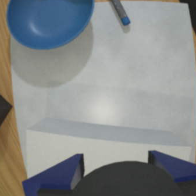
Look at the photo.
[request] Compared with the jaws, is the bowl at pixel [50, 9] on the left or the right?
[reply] left
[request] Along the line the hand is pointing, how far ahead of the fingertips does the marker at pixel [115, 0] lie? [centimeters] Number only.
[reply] 12.2
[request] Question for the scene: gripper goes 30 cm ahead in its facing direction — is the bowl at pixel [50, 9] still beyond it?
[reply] nope
